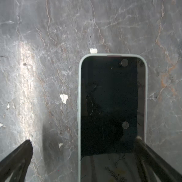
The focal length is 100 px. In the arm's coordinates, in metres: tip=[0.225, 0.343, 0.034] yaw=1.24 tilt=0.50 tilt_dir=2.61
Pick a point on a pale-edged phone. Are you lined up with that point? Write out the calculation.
Pale-edged phone: pixel (111, 102)
Where the gripper would land: (79, 136)
Gap right in the image ≈ 0.034 m
Gap up in the image ≈ 0.035 m
Image right, in the arm's axes = (cos(yaw), sin(yaw)) = (cos(1.24), sin(1.24)) = (0.325, 0.946)
Image up, in the arm's axes = (-sin(yaw), cos(yaw)) = (-0.946, 0.325)
Move = gap right × image right + gap up × image up = 0.034 × (0.325, 0.946) + 0.035 × (-0.946, 0.325) = (-0.022, 0.044) m
Goal = tip + move = (0.225, 0.343) + (-0.022, 0.044) = (0.203, 0.387) m
Distance to move = √((-0.022)² + 0.044²) = 0.049 m
Lined up (within 0.02 m)? 0.049 ≥ 0.02, so no
